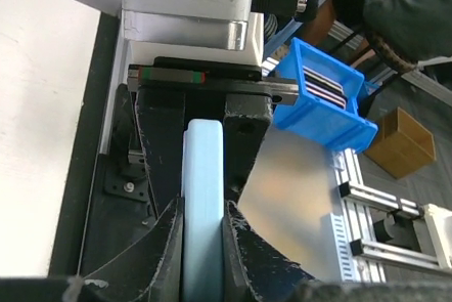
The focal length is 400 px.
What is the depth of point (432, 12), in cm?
156.4
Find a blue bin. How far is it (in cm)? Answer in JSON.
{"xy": [315, 119], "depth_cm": 80.3}
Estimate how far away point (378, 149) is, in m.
2.531
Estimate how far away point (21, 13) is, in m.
0.618
